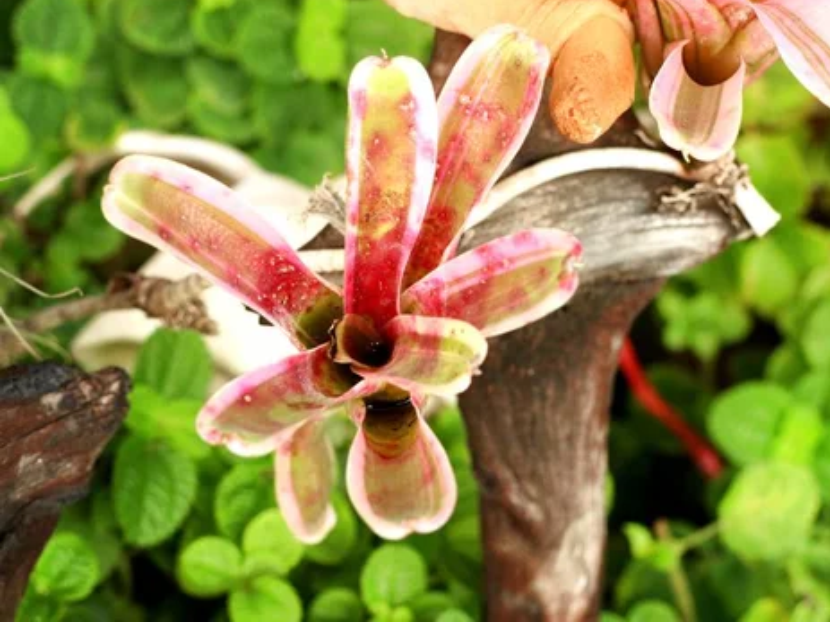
In three-dimensional space, how far apart are the pale pink petal at (388, 180) and the green leaf at (151, 490)?
A: 0.120m
B: 0.175m

B

how far is the pink bromeliad rosette at (384, 285) from the spot at (223, 244) in real life
A: 0.046m
B: 0.032m

A

I want the one farther from the camera, the pink bromeliad rosette at (384, 285) or the green leaf at (151, 490).
A: the green leaf
B: the pink bromeliad rosette

A

Depth estimate for the pale pink petal at (388, 180), please.
A: 0.499m
B: 4.260m
C: 1.020m
D: 2.085m

A

What distance separates the spot at (223, 244) from the camera?
A: 0.499m
B: 0.233m
C: 1.071m

A

Tell me how far into the scene the spot at (613, 144) sits, measured from the camera.
A: 0.553m
B: 1.014m
C: 0.165m
D: 0.302m

A

